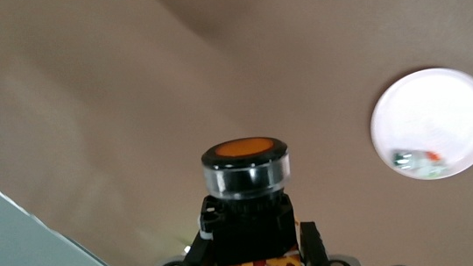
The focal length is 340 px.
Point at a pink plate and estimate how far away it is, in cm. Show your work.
Pixel: (434, 123)
Opposite edges: (409, 74), (458, 173)
Size in pixels = sqrt((458 - 409)^2 + (173 - 74)^2) = 110 px
Real size ≈ 18.4 cm
Distance from the camera = focal length * real size / size in pixels = 340 * 18.4 / 110 = 56.9 cm
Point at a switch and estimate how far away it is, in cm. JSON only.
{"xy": [246, 205], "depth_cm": 12.6}
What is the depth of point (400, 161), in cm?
55.8
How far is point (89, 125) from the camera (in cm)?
67.3
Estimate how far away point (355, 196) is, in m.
0.612
